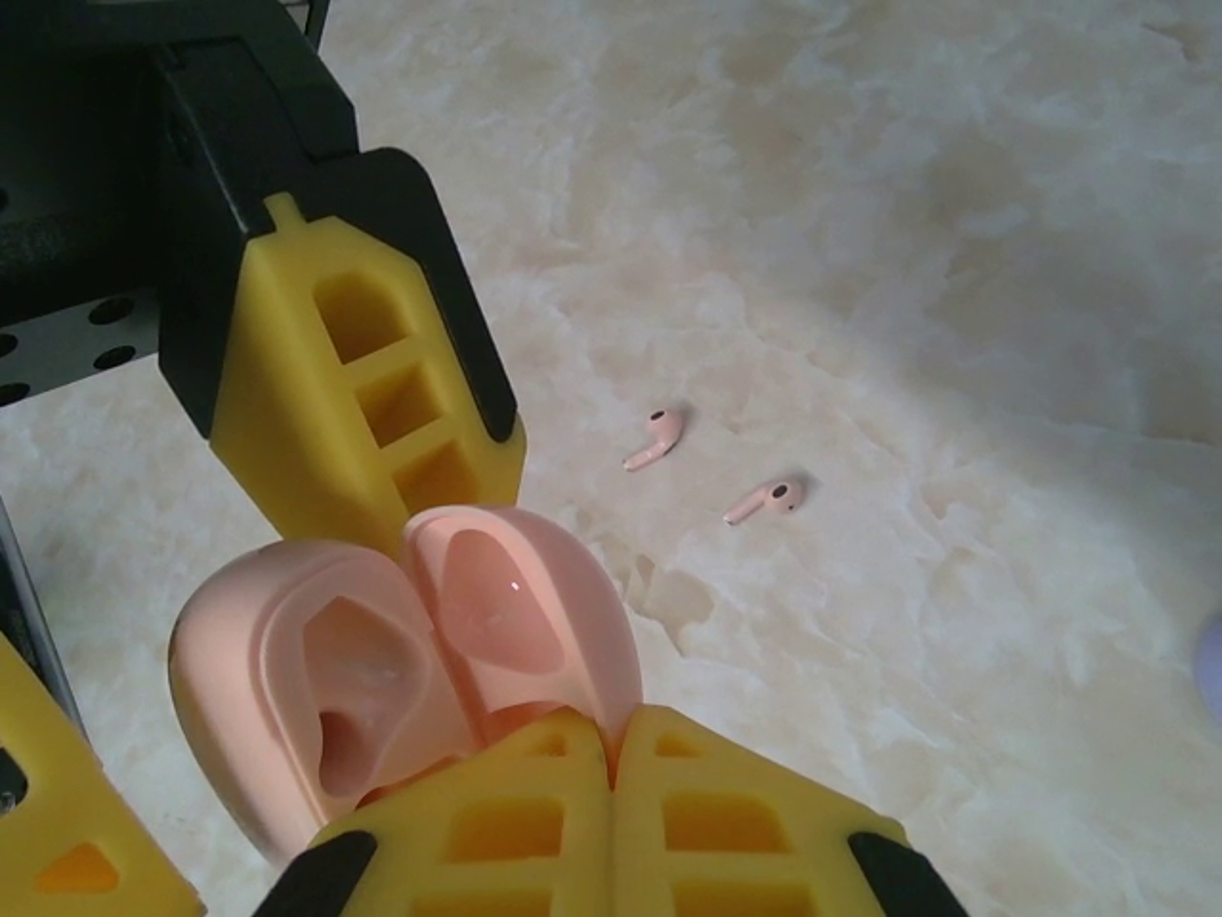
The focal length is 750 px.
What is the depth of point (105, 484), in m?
0.461
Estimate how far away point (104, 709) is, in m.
0.400
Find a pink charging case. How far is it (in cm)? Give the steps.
Pixel: (337, 669)
Edges: (187, 737), (612, 586)
Size in the image = sqrt((612 - 187)**2 + (737 - 586)**2) = 451 px
Real size ~ 5.0 cm
Distance = focal length * real size / size in the image = 750 * 5.0 / 451 = 8.3 cm
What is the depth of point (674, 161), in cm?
38.0
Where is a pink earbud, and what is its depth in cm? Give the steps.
Pixel: (663, 425)
Edges: (642, 467), (674, 411)
Size in the image = sqrt((674 - 642)**2 + (467 - 411)**2) = 64 px
Real size ~ 2.9 cm
Distance = focal length * real size / size in the image = 750 * 2.9 / 64 = 34.0 cm
